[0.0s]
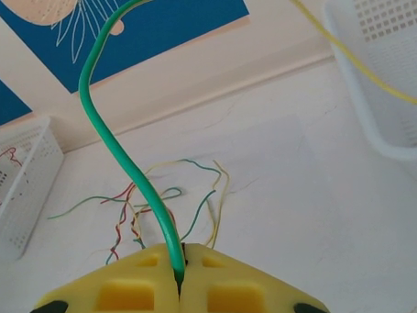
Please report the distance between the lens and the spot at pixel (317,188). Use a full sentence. The spot at pixel (317,188) appears at a camera distance of 19 inches.
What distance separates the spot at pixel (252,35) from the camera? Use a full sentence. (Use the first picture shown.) The z-distance from the camera to the spot at pixel (252,35) is 25 inches.
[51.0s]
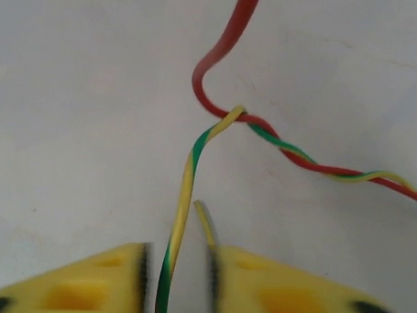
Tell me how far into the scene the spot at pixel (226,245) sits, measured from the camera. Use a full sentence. The spot at pixel (226,245) appears at a camera distance of 6 inches.
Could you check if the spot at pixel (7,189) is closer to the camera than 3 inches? no
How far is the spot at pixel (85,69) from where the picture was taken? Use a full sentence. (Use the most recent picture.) The photo places the spot at pixel (85,69) at a depth of 8 inches.
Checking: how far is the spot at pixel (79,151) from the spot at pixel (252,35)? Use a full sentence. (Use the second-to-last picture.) Measured point to point, the spot at pixel (79,151) and the spot at pixel (252,35) are 19 inches apart.
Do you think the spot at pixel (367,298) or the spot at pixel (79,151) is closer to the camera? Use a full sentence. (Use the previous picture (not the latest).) Looking at the spot at pixel (367,298) and the spot at pixel (79,151), the camera sits closer to the spot at pixel (367,298).
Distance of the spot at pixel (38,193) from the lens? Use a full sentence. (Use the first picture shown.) The range from the camera to the spot at pixel (38,193) is 29 inches.
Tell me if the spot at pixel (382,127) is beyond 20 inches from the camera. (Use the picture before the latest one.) no
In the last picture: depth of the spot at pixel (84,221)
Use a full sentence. The spot at pixel (84,221) has a depth from the camera of 6 inches.
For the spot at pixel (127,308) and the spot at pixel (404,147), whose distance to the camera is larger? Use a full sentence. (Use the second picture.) Depth comparison of the spot at pixel (127,308) and the spot at pixel (404,147): the farther is the spot at pixel (404,147).
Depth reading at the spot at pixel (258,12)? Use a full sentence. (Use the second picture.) The estimated depth of the spot at pixel (258,12) from the camera is 9 inches.
